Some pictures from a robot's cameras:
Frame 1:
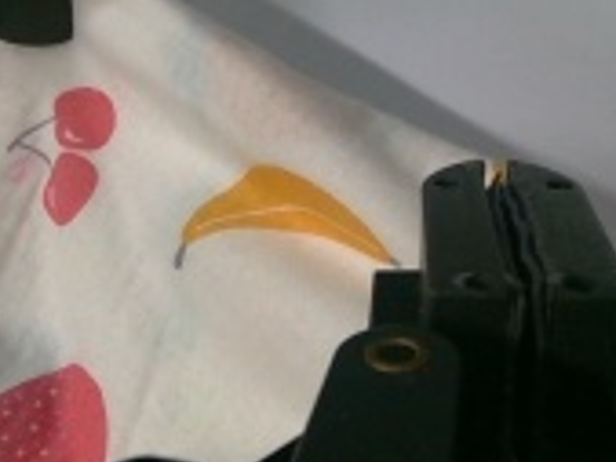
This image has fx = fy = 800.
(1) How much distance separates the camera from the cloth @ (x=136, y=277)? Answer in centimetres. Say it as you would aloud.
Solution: seventeen centimetres
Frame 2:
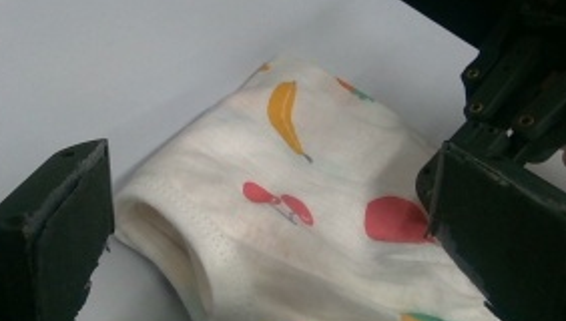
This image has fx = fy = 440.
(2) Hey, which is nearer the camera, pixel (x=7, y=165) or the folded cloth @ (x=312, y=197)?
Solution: pixel (x=7, y=165)
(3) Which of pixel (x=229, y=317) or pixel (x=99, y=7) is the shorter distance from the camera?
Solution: pixel (x=229, y=317)
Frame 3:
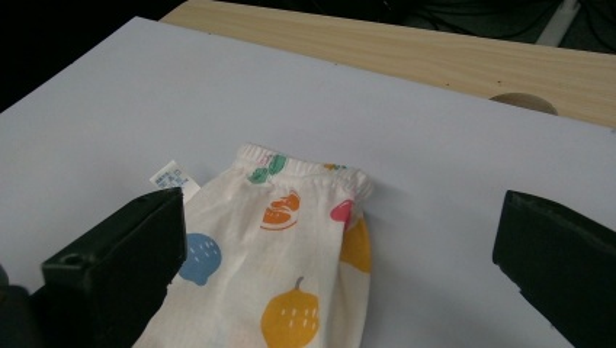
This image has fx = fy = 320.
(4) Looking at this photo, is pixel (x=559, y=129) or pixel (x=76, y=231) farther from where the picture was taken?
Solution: pixel (x=76, y=231)
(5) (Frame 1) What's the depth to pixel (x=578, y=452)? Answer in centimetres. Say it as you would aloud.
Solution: seven centimetres
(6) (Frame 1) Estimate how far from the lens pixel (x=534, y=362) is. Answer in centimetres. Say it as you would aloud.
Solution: seven centimetres
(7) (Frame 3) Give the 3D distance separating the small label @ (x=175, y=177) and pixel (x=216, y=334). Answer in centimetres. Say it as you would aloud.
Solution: eleven centimetres
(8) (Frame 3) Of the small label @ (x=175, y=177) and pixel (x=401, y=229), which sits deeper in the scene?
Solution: the small label @ (x=175, y=177)
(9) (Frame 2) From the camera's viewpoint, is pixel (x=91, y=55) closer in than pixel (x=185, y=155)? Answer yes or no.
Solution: no
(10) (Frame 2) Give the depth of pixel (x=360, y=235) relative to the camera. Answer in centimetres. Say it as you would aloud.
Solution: eighteen centimetres
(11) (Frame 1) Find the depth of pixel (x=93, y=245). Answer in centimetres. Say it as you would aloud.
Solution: eighteen centimetres
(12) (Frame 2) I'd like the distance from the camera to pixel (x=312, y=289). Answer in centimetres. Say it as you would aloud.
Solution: thirteen centimetres
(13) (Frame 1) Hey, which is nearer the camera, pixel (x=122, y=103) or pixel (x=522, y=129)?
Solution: pixel (x=522, y=129)
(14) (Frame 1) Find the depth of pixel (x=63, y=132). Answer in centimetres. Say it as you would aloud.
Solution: nineteen centimetres
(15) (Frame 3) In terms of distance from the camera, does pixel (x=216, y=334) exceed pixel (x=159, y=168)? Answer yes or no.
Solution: no
